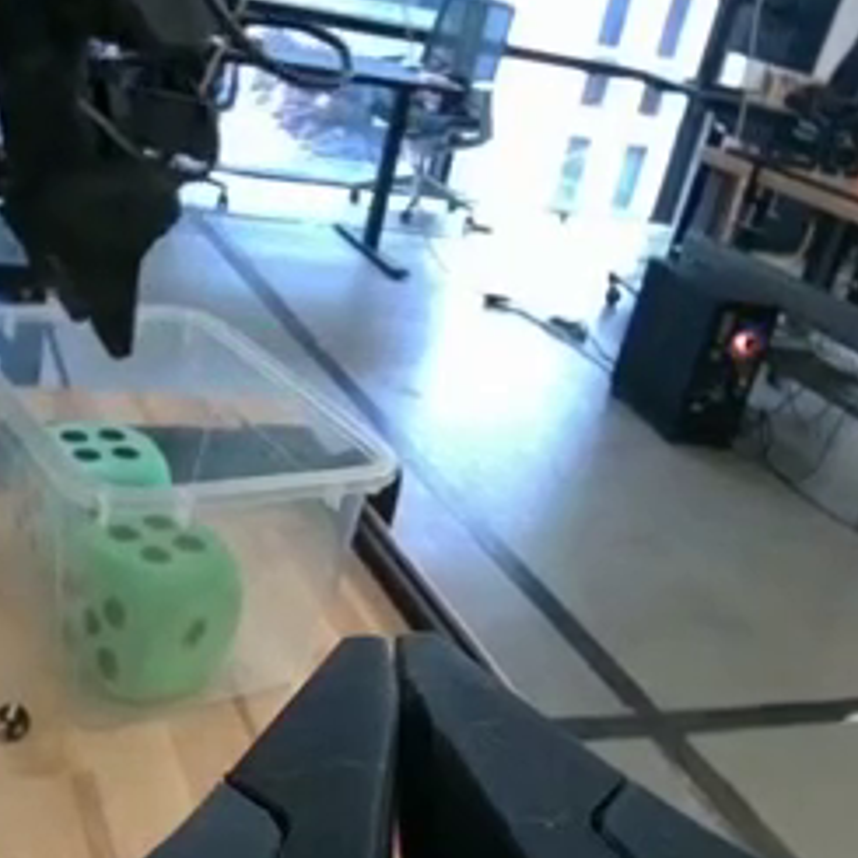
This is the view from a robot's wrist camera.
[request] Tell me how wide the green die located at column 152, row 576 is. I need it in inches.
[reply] 3.5 in
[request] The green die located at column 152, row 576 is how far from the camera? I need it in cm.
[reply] 55.8 cm
